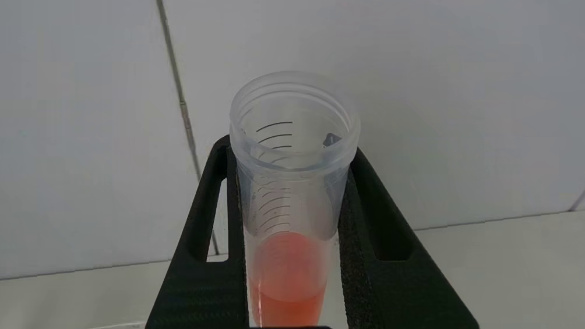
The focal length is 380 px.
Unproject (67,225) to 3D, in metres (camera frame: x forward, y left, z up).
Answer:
(0.345, 0.218, -0.059)

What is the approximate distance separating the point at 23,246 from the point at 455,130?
0.429 m

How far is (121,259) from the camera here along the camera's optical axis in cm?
39.1

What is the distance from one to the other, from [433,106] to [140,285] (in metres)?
0.330

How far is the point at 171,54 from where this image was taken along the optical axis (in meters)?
0.245

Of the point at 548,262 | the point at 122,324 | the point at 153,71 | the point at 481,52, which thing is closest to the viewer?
the point at 153,71

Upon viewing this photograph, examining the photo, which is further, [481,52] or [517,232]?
[517,232]

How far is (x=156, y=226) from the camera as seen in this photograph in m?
0.365

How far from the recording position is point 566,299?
1.276 feet

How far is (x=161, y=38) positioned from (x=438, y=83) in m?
0.210

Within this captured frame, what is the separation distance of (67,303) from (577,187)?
21.59 inches

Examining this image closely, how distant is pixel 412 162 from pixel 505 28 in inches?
5.22

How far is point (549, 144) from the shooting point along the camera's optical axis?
37.4 cm

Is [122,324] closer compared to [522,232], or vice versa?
[122,324]

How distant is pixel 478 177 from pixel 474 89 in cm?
11.6

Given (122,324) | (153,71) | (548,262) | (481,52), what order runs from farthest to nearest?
(548,262) > (122,324) > (481,52) > (153,71)

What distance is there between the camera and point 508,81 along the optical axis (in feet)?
1.026

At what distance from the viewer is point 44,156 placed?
285 millimetres

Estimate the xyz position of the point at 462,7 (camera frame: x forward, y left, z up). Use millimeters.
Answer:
(261, -113, 106)

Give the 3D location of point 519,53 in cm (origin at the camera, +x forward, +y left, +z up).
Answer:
(29.5, -16.9, 8.4)

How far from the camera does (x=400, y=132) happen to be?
331 mm

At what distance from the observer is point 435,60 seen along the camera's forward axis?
0.287m

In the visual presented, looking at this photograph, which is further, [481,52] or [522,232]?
[522,232]
